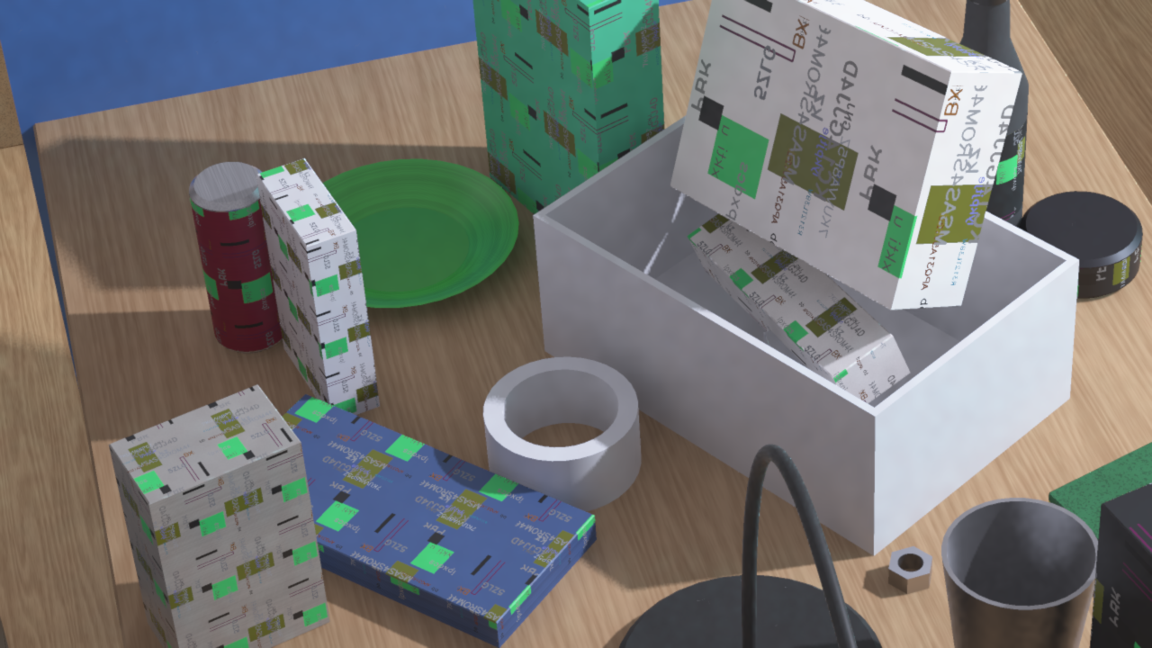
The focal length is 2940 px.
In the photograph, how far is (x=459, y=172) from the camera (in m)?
2.171

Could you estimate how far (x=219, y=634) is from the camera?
181.0cm

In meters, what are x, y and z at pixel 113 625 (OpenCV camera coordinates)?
(-0.436, 0.285, 2.775)

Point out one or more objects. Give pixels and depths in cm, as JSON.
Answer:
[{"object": "box", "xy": [222, 526], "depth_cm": 176.0}, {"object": "nut", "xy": [910, 578], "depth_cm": 183.6}]

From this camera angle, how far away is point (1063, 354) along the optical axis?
1938mm

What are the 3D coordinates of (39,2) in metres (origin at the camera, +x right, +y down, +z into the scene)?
(-0.404, -0.242, 2.214)

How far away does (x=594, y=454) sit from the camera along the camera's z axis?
1889 mm

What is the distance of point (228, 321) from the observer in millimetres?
2037

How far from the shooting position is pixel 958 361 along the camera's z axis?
183.8 centimetres

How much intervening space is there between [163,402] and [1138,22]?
5.687ft

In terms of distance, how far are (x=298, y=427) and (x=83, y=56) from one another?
445 millimetres

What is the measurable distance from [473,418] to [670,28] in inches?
18.57

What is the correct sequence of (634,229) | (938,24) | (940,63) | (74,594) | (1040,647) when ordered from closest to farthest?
1. (1040,647)
2. (940,63)
3. (634,229)
4. (938,24)
5. (74,594)

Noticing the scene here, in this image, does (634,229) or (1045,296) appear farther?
(634,229)

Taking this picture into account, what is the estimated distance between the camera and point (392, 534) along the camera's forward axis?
6.163ft

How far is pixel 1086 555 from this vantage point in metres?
1.722

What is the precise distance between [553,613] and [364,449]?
0.602 feet

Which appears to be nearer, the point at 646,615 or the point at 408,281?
the point at 646,615
